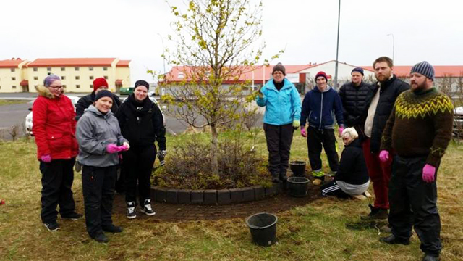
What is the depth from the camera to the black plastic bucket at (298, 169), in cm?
603.5
